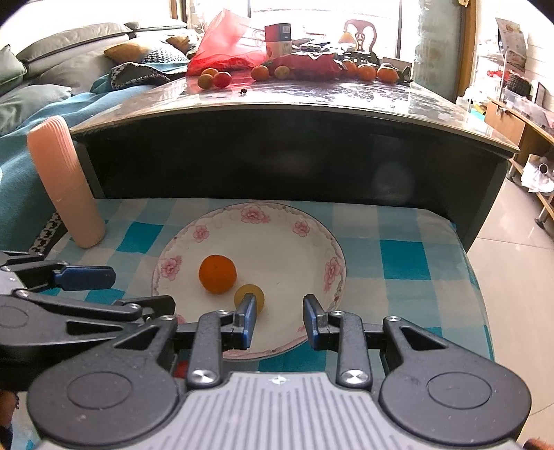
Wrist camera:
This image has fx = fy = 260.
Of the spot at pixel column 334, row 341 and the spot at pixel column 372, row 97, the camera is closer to the spot at pixel column 334, row 341.
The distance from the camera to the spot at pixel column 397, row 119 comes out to 22.2 cm.
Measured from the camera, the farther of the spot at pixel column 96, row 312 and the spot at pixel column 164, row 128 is the spot at pixel column 164, row 128.
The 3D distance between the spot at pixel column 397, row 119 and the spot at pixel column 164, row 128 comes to 26.5 cm.
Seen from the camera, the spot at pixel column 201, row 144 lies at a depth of 28.9 cm.
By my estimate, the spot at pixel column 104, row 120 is 27.5 cm from the camera.
